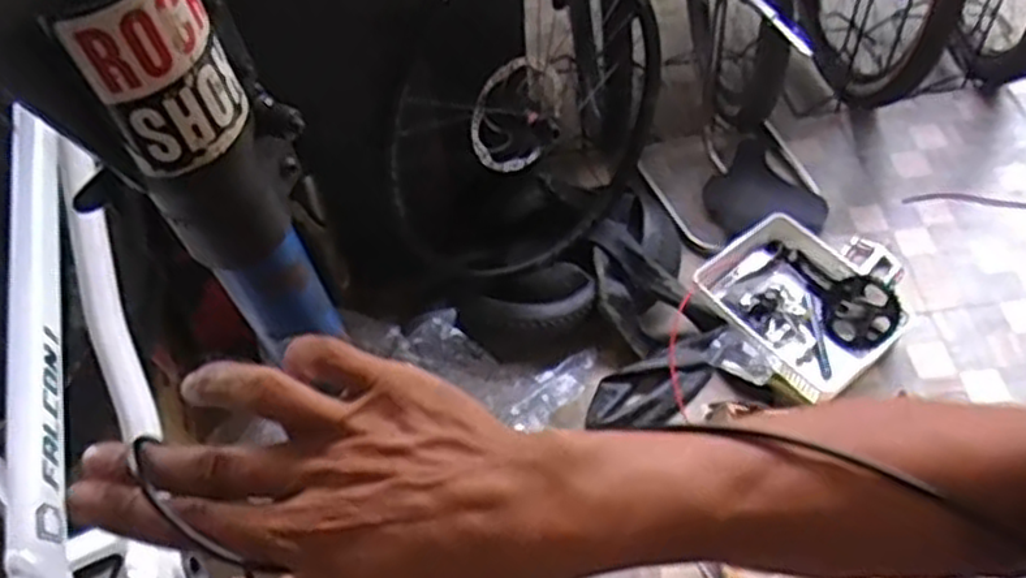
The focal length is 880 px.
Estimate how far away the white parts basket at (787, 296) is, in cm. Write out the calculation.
Edges: (749, 229), (873, 365)
True span ≈ 34.2 cm
Span in the image = sqrt((873 - 749)^2 + (365 - 229)^2) = 184 px
Depth = focal length * true span / span in the image = 880 * 34.2 / 184 = 163.6 cm
